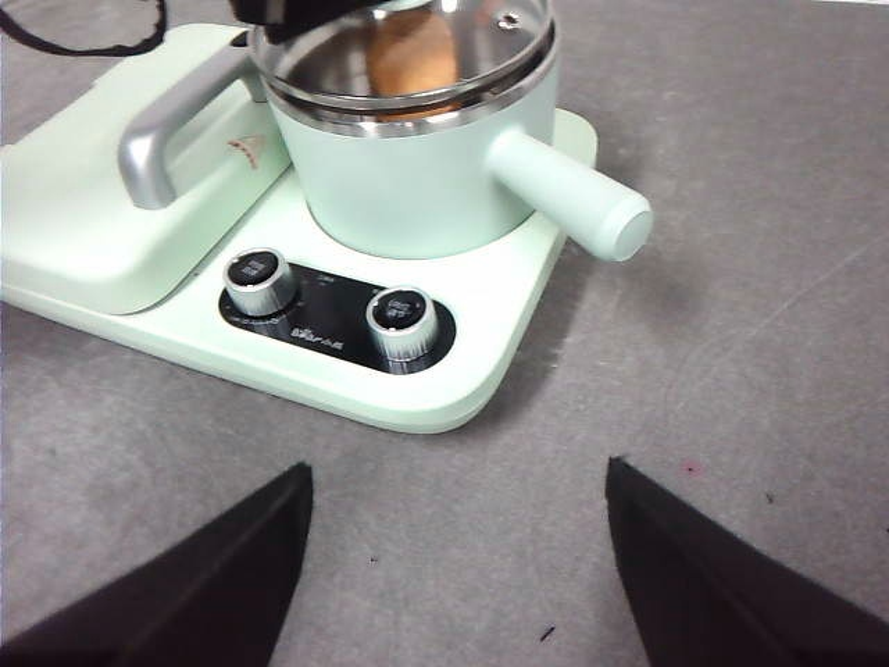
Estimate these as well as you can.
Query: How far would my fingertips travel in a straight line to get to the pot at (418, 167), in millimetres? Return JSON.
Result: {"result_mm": 210}
